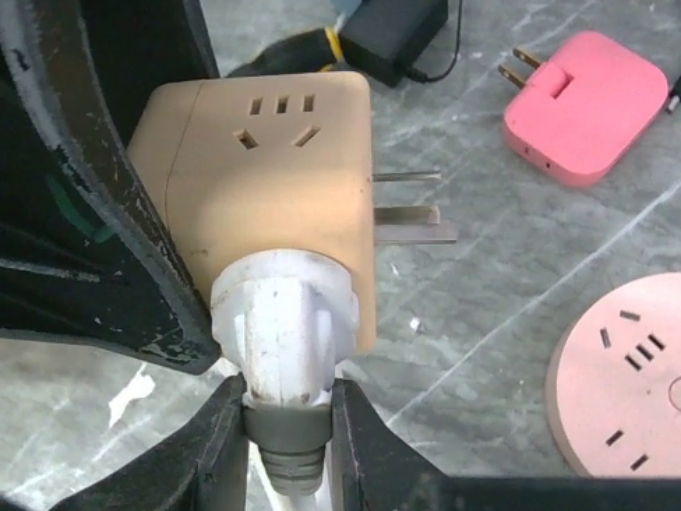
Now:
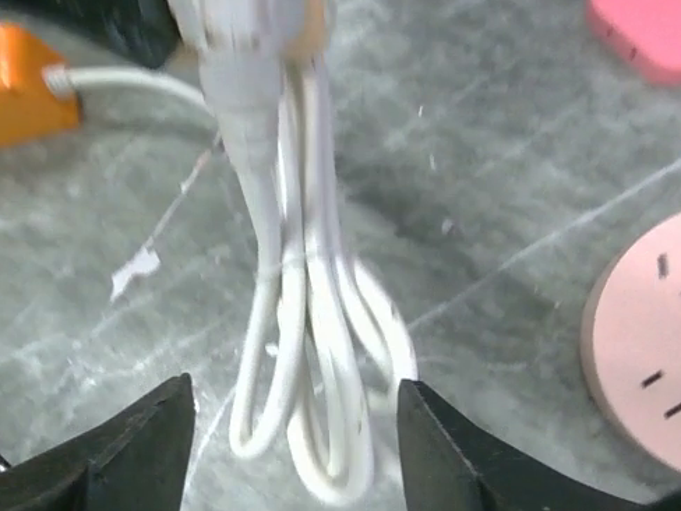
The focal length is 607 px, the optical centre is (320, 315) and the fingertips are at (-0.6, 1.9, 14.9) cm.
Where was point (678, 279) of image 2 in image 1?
[620, 348]
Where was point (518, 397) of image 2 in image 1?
[500, 469]
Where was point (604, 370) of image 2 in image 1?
[573, 434]
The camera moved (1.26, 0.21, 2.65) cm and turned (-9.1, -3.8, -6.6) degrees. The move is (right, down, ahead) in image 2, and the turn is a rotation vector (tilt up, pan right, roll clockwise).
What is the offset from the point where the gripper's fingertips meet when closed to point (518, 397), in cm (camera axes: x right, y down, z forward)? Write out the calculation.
In image 1: (500, 469)
Lens distortion: small
Corrected for the turn = (500, 469) rotated by (9.1, 3.8, 6.6) degrees = (525, 393)
Parallax in x = 525 - 518 = 7 px, too small to triangulate
Estimated depth ≈ 24.9 cm
Right of the camera = (x - centre x) × depth / focal length = (518 - 320) × 24.9 / 607 = 8.1 cm
Down from the camera = (y - centre y) × depth / focal length = (397 - 315) × 24.9 / 607 = 3.4 cm
Offset = (right, down, depth) - fingertips = (8.1, 3.4, 24.9) - (-0.6, 1.9, 14.9) = (8.7, 1.5, 10.0) cm
Between the fingers? no
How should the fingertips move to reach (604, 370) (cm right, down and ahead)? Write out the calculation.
In image 1: (573, 434)
Lens distortion: small
Corrected for the turn = (573, 434) rotated by (9.1, 3.8, 6.6) degrees = (605, 369)
Parallax in x = 605 - 604 = 1 px, too small to triangulate
Estimated depth ≈ 21.5 cm
Right of the camera = (x - centre x) × depth / focal length = (604 - 320) × 21.5 / 607 = 10.1 cm
Down from the camera = (y - centre y) × depth / focal length = (370 - 315) × 21.5 / 607 = 1.9 cm
Offset = (right, down, depth) - fingertips = (10.1, 1.9, 21.5) - (-0.6, 1.9, 14.9) = (10.7, 0.0, 6.6) cm
Between the fingers? no
